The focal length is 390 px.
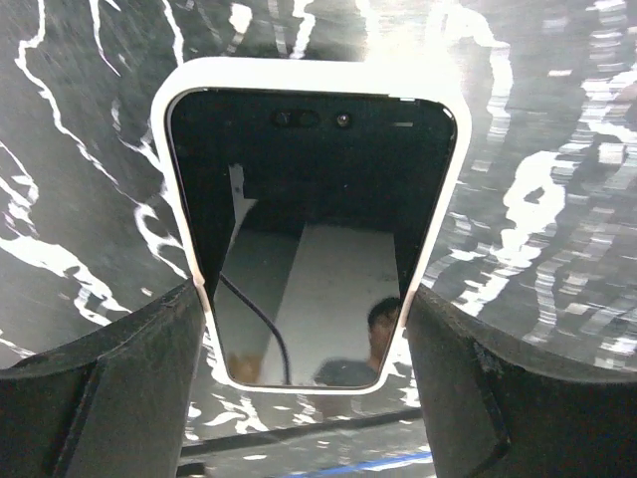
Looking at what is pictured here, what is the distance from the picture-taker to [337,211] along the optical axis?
11.8cm

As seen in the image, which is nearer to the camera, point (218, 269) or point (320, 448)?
point (218, 269)

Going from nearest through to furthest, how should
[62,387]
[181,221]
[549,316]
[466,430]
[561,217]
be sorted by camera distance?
[62,387]
[466,430]
[181,221]
[561,217]
[549,316]

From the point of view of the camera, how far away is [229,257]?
13.0 cm

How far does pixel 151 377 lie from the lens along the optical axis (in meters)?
0.095

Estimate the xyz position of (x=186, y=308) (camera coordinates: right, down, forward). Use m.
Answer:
(-0.039, 0.021, 0.122)

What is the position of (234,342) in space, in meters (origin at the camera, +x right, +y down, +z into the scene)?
(-0.031, 0.040, 0.158)

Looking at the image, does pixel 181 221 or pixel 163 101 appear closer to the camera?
pixel 163 101

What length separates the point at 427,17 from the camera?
0.124 meters

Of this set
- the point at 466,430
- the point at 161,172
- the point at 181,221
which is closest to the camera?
the point at 466,430

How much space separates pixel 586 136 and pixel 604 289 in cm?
11.9

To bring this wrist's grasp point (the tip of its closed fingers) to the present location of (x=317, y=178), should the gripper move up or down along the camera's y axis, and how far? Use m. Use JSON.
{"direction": "up", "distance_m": 0.036}

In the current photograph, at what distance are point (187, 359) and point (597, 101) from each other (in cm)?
18.1

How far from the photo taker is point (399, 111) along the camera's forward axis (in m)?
0.097

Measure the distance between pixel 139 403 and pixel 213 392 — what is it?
0.160 m

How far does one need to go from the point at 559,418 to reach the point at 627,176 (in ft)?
0.581

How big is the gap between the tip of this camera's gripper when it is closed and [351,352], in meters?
0.035

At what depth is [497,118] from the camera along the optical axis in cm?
15.0

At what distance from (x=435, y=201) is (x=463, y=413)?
0.056 metres

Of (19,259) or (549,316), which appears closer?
(19,259)

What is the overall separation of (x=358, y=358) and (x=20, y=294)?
14.9 centimetres

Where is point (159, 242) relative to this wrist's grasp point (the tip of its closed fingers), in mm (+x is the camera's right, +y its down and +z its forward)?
(-61, -18, 13)

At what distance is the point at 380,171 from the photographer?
10.8 cm

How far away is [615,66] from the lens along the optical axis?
0.145 m

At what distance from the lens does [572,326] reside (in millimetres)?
254

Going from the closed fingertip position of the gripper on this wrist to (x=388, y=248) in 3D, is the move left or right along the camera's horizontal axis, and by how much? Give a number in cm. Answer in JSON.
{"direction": "right", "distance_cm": 2.7}

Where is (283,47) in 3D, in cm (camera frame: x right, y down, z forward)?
(-0.9, -6.2, 12.3)
